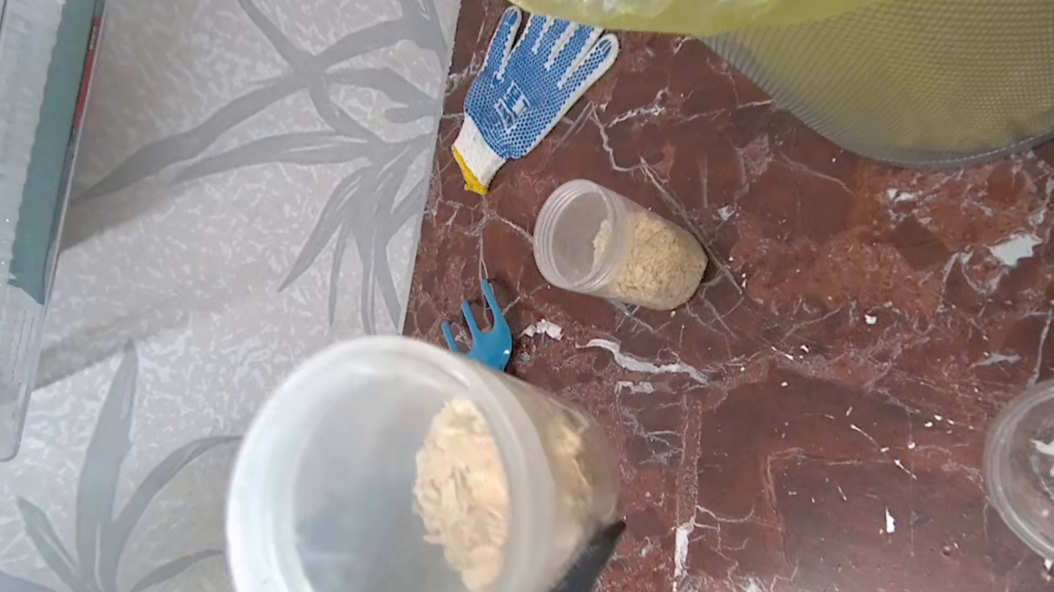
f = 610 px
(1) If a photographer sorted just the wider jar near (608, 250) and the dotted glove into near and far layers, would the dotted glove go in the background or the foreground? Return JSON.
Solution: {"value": "the background"}
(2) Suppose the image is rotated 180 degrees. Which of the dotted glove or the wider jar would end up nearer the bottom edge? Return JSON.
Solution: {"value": "the dotted glove"}
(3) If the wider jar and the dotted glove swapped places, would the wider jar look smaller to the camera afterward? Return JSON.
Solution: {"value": "yes"}
